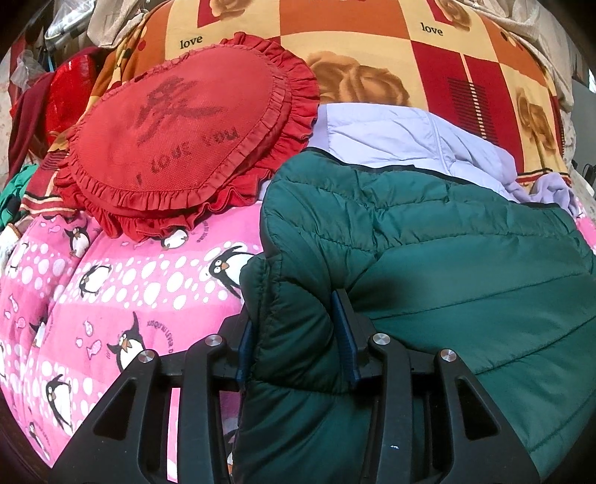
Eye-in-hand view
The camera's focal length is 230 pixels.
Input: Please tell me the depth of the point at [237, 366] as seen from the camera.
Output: 6.9 centimeters.
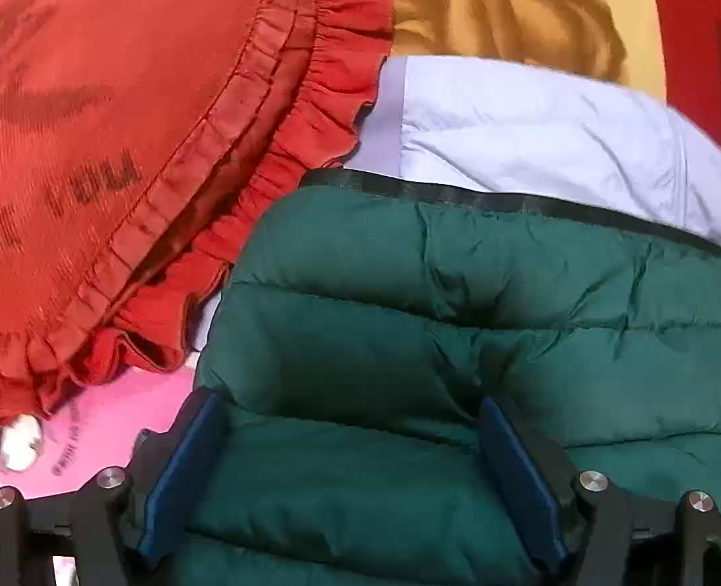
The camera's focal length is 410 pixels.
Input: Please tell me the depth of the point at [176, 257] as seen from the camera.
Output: 16.7 centimeters.
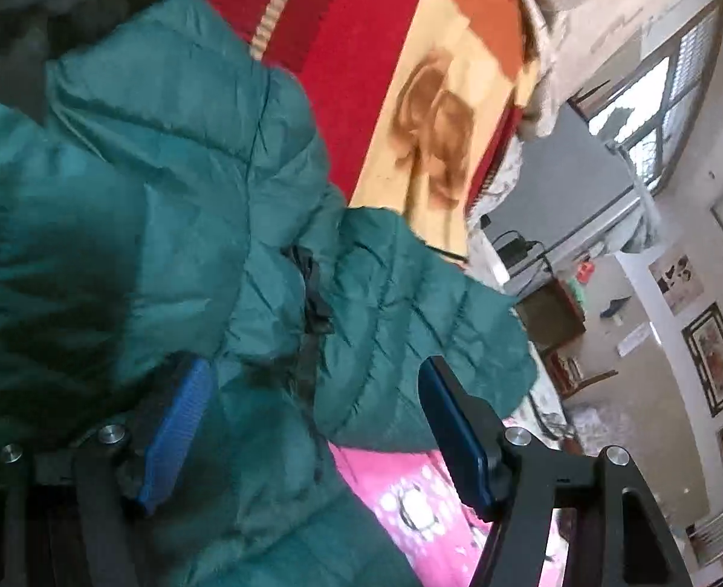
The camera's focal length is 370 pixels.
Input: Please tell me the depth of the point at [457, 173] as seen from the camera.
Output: 43.5 centimeters.
